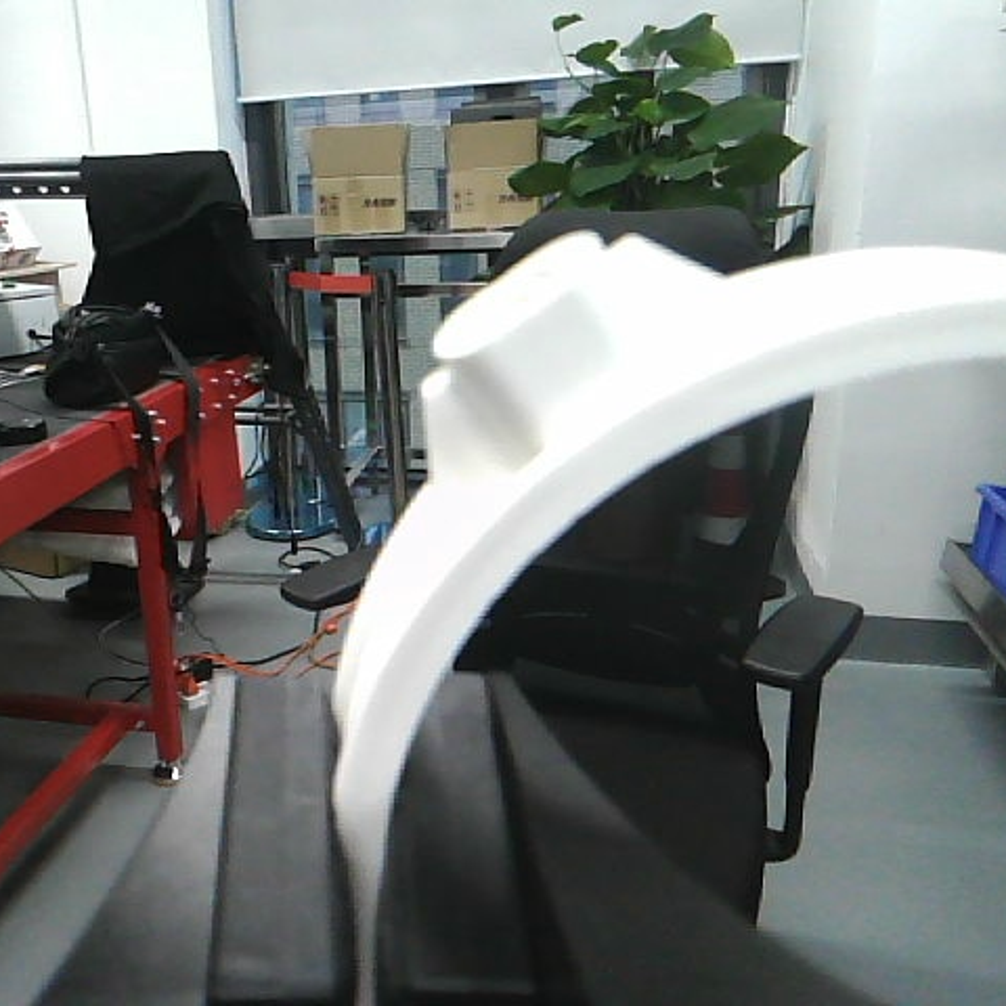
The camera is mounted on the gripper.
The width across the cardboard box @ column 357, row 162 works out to 0.26 m.
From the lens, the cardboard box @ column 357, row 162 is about 2.85 m away.
